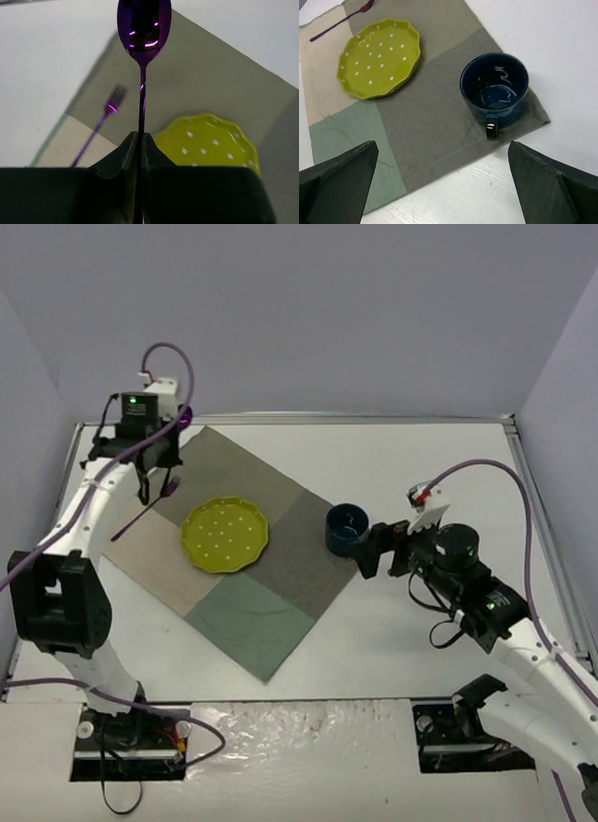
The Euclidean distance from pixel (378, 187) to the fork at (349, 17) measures 0.437 m.
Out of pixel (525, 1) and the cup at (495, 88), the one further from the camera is pixel (525, 1).
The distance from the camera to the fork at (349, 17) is 0.551 m.
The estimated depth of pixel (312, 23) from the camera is 0.583 m.
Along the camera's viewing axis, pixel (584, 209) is 0.069 m out.
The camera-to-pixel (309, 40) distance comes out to 0.557 m.
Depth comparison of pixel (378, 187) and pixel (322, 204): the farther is pixel (378, 187).
